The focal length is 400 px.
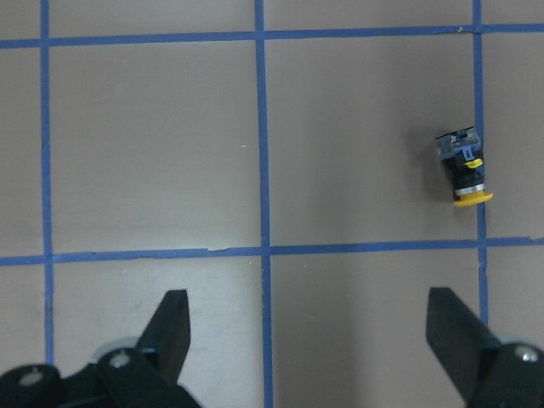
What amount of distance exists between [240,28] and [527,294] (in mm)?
431

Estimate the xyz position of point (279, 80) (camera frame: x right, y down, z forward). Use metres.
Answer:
(0.000, -0.134, 0.437)

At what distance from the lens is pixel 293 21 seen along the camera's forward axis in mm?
437

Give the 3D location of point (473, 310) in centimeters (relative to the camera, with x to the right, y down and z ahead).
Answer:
(21.5, 11.9, 43.7)

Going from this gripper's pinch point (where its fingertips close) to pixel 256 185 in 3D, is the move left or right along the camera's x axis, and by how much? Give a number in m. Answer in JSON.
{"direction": "left", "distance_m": 0.036}

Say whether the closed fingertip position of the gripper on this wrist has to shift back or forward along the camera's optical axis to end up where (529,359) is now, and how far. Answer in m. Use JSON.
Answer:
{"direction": "back", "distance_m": 0.064}

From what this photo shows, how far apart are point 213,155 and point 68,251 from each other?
19.0 centimetres

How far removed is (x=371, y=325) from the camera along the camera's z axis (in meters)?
0.43

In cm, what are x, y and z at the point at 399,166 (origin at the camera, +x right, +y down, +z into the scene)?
(13.3, -4.0, 43.8)

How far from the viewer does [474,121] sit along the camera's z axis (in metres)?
0.44

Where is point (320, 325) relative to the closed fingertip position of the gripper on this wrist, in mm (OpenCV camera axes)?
(34, 95, 275)

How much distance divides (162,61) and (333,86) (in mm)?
189

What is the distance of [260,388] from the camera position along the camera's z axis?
17.04 inches

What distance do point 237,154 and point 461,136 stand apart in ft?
0.77

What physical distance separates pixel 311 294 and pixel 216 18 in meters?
0.32

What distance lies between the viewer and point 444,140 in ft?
1.37

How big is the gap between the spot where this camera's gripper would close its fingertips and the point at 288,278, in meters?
0.28

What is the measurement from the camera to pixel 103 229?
0.43 meters

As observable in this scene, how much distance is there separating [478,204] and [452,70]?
152 mm

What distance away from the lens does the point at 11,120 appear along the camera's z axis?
433 millimetres

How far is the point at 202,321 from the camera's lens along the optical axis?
1.422 feet

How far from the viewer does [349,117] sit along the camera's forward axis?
1.436ft
